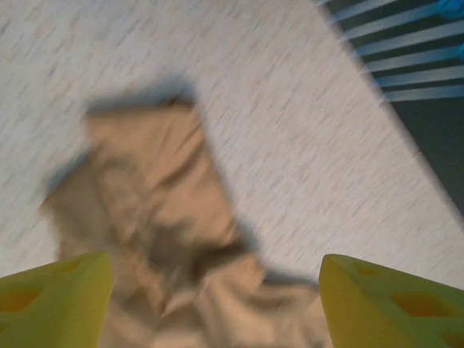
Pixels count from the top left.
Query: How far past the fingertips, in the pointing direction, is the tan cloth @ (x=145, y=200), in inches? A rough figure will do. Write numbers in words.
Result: four inches
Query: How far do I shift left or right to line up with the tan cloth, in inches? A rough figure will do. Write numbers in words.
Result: two inches left
